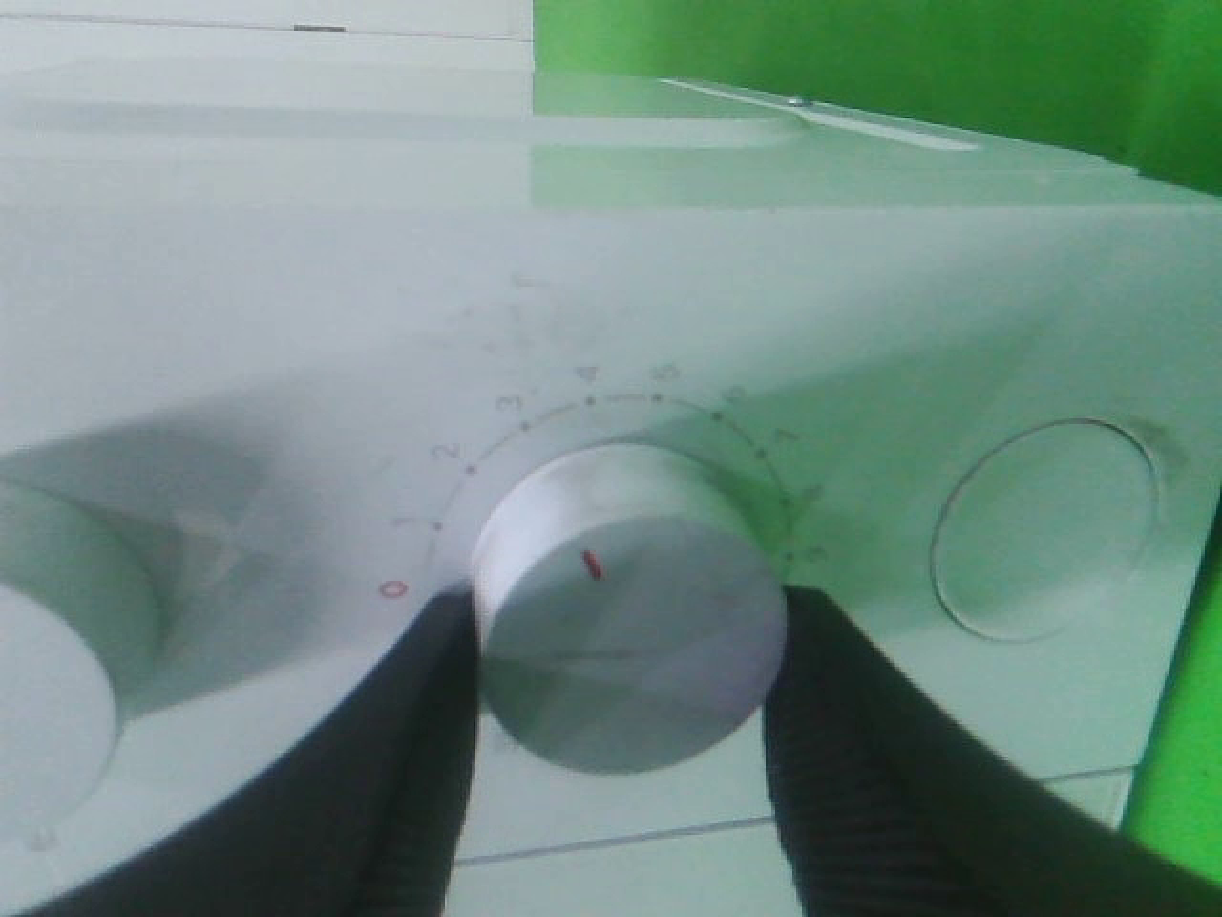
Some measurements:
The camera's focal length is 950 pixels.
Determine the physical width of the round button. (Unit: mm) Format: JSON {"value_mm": 35}
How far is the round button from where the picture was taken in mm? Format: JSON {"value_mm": 136}
